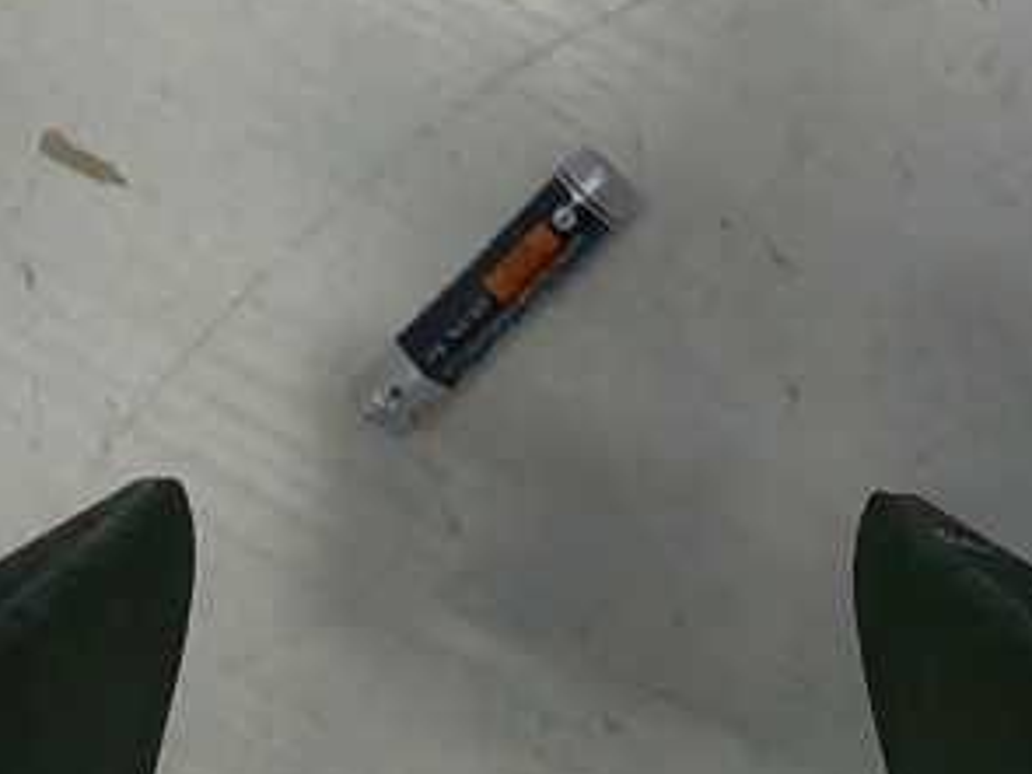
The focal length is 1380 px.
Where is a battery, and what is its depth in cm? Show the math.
Position in the image: (589, 197)
Edge pixels: (369, 419), (617, 171)
Apparent size = √((617 − 369)² + (419 − 171)²) = 351 px
Actual size ≈ 4.3 cm
Distance from the camera = focal length × actual size ÷ apparent size = 1380 × 4.3 ÷ 351 = 16.9 cm
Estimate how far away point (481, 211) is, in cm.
17.4
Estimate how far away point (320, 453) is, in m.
0.182
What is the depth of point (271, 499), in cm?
18.3
